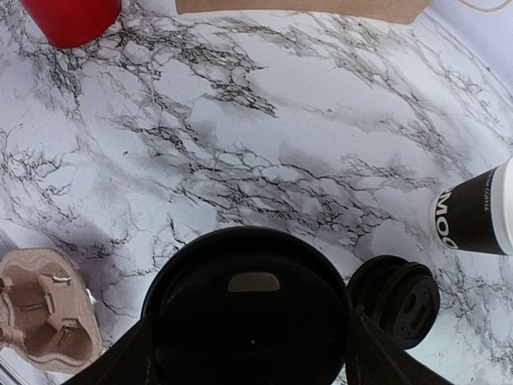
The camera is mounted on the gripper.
Which way could the takeout coffee cup at (470, 216) slide in the image and risk hitting the red cup at (70, 23), right or left?
Answer:
left
Picture a shutter sliding up over the image from the bottom. Which gets covered first: the takeout coffee cup at (470, 216) or the red cup at (70, 23)?
Answer:
the takeout coffee cup
With a dark bar growing down from the image's top, would the takeout coffee cup at (470, 216) stay uncovered longer than the red cup at (70, 23)?
Answer:
yes
Would the takeout coffee cup at (470, 216) have to shift right in the image to move horizontally toward the red cup at (70, 23)?
Answer:
no
